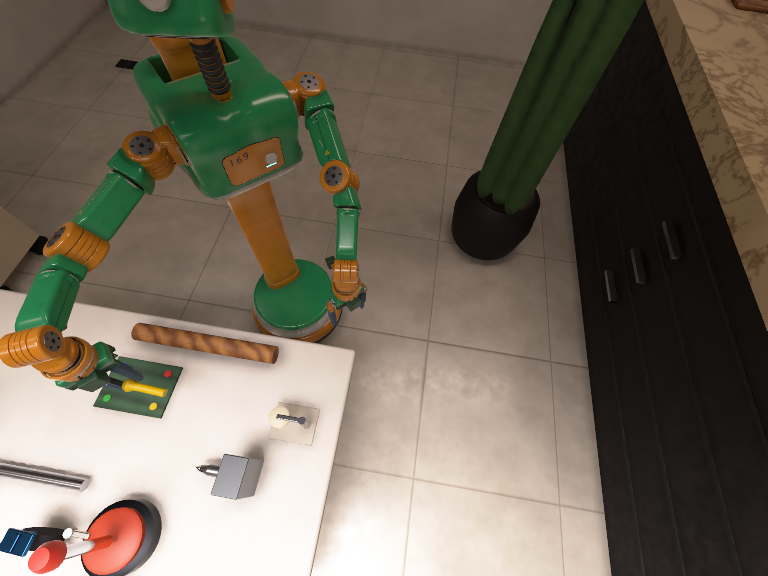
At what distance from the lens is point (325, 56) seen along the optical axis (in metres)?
2.78

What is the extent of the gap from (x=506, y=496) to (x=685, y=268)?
108.6 cm

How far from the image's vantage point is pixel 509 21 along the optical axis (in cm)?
261.8

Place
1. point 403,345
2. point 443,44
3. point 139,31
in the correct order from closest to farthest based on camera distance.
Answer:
1. point 139,31
2. point 403,345
3. point 443,44

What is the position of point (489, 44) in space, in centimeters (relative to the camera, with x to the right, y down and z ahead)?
(82.0, -189.4, 277.2)

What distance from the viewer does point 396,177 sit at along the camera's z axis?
222.6 cm

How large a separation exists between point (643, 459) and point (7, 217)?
285.7cm

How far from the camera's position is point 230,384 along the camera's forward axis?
85.9 centimetres

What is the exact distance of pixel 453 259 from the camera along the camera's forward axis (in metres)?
1.97

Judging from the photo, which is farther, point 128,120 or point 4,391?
point 128,120

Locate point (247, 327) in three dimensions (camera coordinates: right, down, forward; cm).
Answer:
(-66.0, 19.1, 172.2)

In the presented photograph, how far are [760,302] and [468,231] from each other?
1091 mm

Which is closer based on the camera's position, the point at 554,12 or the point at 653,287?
the point at 554,12

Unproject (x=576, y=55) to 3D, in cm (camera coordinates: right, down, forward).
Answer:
(57.2, -69.0, 105.9)

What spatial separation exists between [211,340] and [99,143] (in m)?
2.19

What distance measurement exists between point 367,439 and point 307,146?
1804 millimetres

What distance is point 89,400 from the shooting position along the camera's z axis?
826mm

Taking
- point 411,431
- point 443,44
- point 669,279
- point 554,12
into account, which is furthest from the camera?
point 443,44

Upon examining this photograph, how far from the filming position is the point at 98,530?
0.67 m

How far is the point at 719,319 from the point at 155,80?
1.61m

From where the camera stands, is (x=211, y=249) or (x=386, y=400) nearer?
(x=386, y=400)

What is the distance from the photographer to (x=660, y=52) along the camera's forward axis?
5.140ft

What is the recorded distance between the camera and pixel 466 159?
233.2cm
